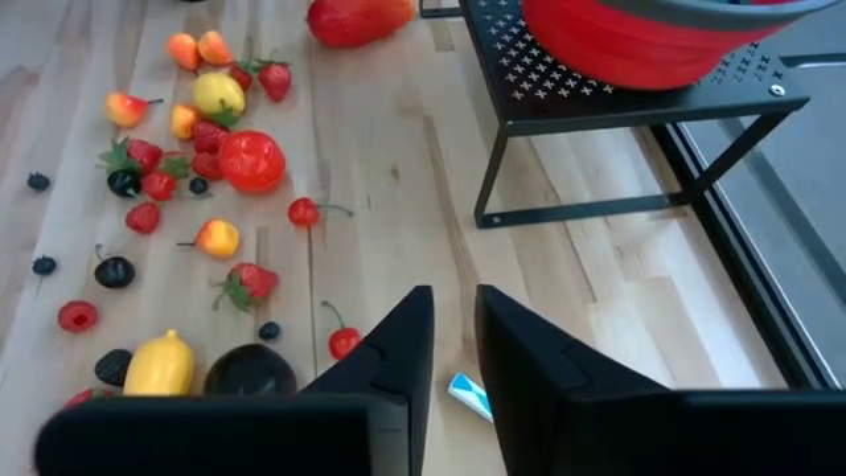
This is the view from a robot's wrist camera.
required lateral move for the dark berry at pixel column 113, row 364: left
pre-approach gripper alignment for the black perforated stand at pixel column 550, row 101 (centimeters; positive means right and up): (+7.2, +4.1)
Vertical direction from the gripper's centerline to the dark berry at pixel column 113, row 364 in wrist view: down
the black perforated stand at pixel column 550, row 101 depth along approach from the gripper tips (centimeters): 19.0
end effector to the dark berry at pixel column 113, row 364 axial (centimeters): 14.7
